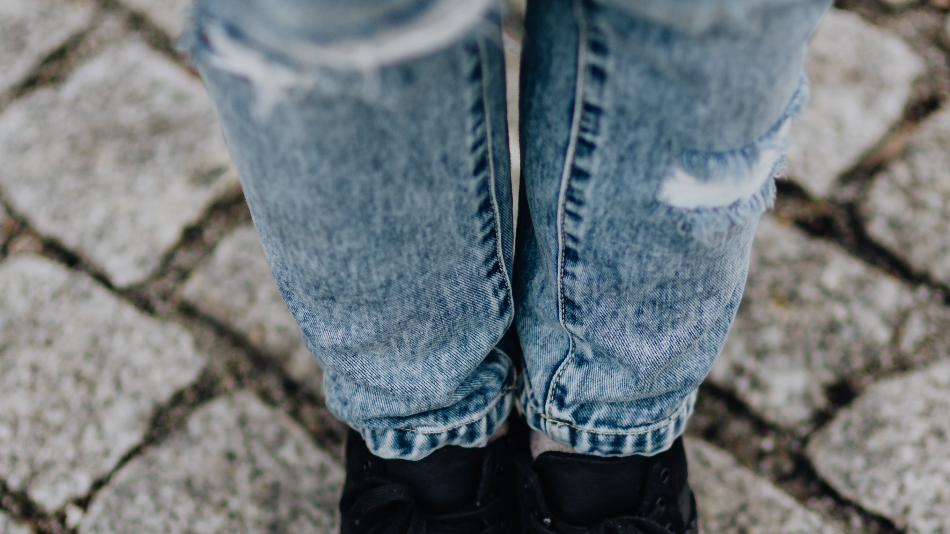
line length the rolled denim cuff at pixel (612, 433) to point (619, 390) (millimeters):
32
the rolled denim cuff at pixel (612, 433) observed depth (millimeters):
748
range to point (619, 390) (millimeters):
722
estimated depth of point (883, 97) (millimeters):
1021
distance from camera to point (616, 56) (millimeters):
606
